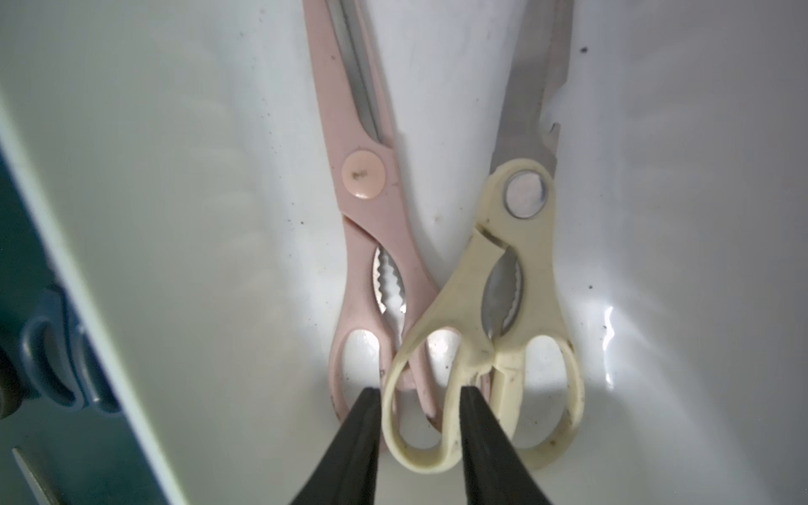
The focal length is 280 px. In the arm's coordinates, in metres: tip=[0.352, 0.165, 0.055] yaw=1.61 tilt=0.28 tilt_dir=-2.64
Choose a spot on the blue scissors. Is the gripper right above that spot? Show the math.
Blue scissors: pixel (77, 388)
Spot straight below the gripper: (429, 353)
Gap right in the picture ≈ -0.203 m
Gap up in the picture ≈ -0.039 m
Picture right, in the arm's axes = (cos(yaw), sin(yaw)) = (cos(1.61), sin(1.61)) = (-0.039, 0.999)
Picture up, in the arm's axes = (-sin(yaw), cos(yaw)) = (-0.999, -0.039)
Move = gap right · picture right + gap up · picture up = -0.203 · (-0.039, 0.999) + (-0.039) · (-0.999, -0.039) = (0.047, -0.201) m
Target = tip + move = (0.352, 0.165) + (0.047, -0.201) = (0.399, -0.036) m
Distance to move = √(0.047² + (-0.201)²) = 0.206 m
Lined up (within 0.02 m)? 0.206 ≥ 0.02, so no
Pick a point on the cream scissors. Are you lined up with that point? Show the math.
Cream scissors: pixel (514, 218)
Spot straight below the gripper: (429, 353)
Gap right in the picture ≈ 0.029 m
Gap up in the picture ≈ 0.059 m
Picture right, in the arm's axes = (cos(yaw), sin(yaw)) = (cos(1.61), sin(1.61)) = (-0.039, 0.999)
Picture up, in the arm's axes = (-sin(yaw), cos(yaw)) = (-0.999, -0.039)
Move = gap right · picture right + gap up · picture up = 0.029 · (-0.039, 0.999) + 0.059 · (-0.999, -0.039) = (-0.060, 0.027) m
Target = tip + move = (0.352, 0.165) + (-0.060, 0.027) = (0.292, 0.192) m
Distance to move = √((-0.060)² + 0.027²) = 0.066 m
Lined up (within 0.02 m)? 0.066 ≥ 0.02, so no
